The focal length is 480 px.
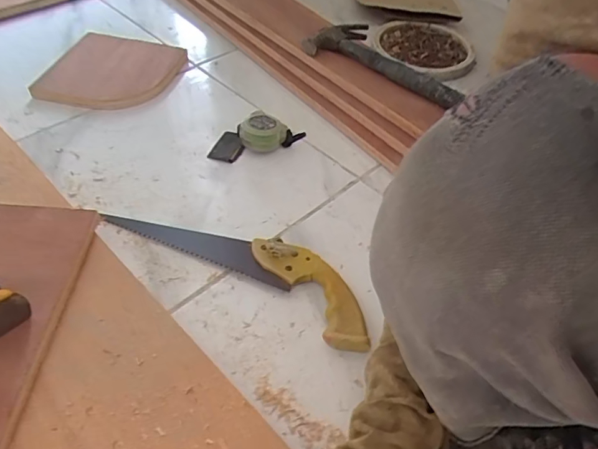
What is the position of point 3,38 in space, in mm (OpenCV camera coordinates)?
(-557, -350, 898)

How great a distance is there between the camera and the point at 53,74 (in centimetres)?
78.0

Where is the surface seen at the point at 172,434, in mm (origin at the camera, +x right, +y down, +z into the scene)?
(-120, 198, 451)

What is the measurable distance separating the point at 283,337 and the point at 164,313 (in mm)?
138

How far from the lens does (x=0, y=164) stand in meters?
0.666

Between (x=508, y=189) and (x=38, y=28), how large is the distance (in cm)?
105.0

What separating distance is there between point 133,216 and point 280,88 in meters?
0.351

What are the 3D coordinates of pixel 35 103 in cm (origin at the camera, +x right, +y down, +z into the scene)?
(-43.9, -20.0, 79.3)

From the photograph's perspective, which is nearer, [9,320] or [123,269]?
[9,320]

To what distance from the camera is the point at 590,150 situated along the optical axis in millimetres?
137

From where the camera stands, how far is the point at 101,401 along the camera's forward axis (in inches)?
18.33

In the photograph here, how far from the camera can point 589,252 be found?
132 mm

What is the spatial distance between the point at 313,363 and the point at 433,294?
0.377 m

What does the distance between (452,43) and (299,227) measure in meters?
0.569

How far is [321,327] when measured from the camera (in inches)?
21.91

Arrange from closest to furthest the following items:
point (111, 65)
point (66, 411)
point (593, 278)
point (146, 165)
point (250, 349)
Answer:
point (593, 278)
point (66, 411)
point (250, 349)
point (146, 165)
point (111, 65)

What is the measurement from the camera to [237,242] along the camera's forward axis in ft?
2.051

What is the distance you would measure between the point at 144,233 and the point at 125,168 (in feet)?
0.446

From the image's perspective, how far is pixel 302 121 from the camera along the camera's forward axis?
783mm

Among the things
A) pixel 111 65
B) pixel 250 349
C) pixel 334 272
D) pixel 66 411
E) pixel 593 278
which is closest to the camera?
pixel 593 278

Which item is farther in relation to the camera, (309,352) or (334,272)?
(334,272)

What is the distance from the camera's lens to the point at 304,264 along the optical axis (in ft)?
1.951
